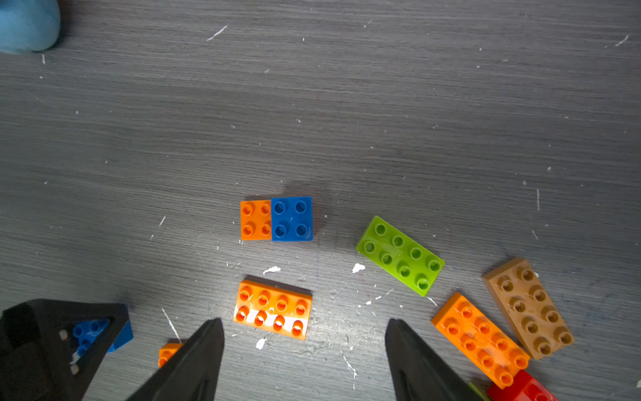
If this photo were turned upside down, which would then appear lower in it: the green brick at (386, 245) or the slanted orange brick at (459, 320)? The green brick
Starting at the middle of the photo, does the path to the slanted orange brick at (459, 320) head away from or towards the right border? Towards
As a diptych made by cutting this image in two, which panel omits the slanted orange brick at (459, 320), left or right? Left
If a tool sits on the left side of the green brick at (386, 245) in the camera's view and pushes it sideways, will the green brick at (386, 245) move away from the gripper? Yes
